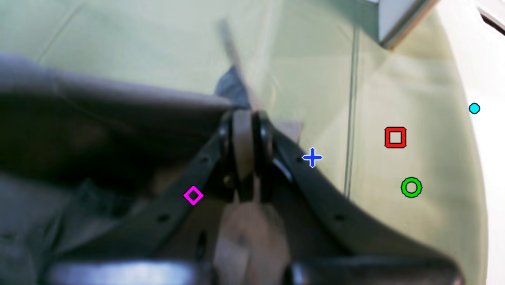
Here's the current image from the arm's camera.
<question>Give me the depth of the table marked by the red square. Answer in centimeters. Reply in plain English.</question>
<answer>The camera sees the table marked by the red square at a depth of 27.5 cm.</answer>
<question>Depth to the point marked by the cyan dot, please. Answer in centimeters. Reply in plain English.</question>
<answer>In camera coordinates, the point marked by the cyan dot has a depth of 31.3 cm.</answer>
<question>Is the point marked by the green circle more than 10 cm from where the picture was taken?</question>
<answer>Yes.</answer>
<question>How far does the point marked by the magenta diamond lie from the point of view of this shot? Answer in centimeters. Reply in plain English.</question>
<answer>In this image, the depth of the point marked by the magenta diamond is roughly 6.6 cm.</answer>
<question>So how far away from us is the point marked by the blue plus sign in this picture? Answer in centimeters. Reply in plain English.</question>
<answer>From where the picture was taken, the point marked by the blue plus sign is about 24.8 cm away.</answer>
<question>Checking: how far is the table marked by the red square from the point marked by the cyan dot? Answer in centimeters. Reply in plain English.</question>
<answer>Measured in 3D, the distance from the table marked by the red square to the point marked by the cyan dot is 15.6 cm.</answer>
